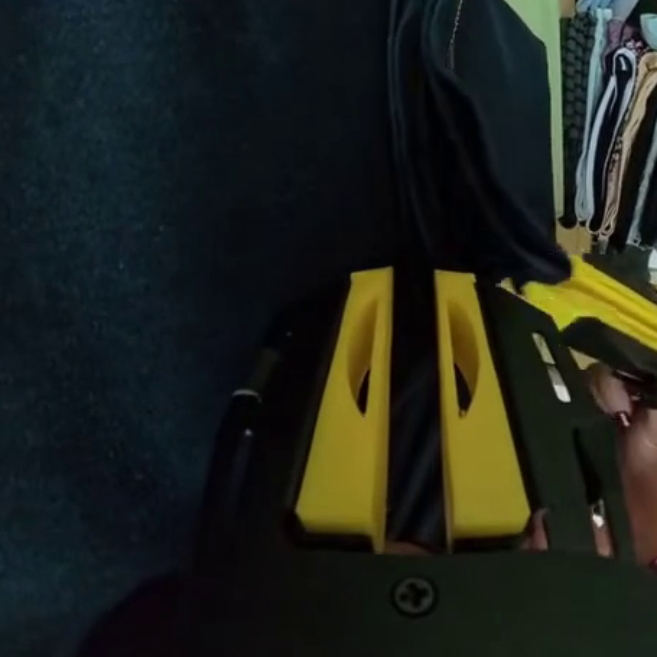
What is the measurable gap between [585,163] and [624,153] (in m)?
0.073

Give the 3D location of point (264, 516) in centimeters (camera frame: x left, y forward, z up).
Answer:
(1.2, 6.9, -3.3)

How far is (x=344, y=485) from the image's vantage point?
0.071 metres

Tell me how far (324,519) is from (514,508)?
3.3 centimetres

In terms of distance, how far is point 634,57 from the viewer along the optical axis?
1.396ft

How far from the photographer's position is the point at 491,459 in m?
0.070

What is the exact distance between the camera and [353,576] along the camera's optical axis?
53 mm

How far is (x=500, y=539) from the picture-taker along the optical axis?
0.061m

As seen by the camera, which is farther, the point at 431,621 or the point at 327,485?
the point at 327,485

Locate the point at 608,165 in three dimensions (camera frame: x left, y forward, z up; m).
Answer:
(-0.470, 0.543, 0.278)

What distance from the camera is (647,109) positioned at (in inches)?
18.02

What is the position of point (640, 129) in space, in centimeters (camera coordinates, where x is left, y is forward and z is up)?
(-50.5, 48.3, 32.9)

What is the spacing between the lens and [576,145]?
0.563 metres

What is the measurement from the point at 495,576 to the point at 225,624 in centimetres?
3.9

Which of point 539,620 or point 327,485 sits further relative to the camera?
point 327,485

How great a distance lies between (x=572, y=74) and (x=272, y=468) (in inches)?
29.81

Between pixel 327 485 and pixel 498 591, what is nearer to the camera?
pixel 498 591

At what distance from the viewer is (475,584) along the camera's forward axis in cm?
4.9

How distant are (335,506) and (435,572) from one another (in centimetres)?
2.2

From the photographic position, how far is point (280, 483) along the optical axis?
0.073 meters
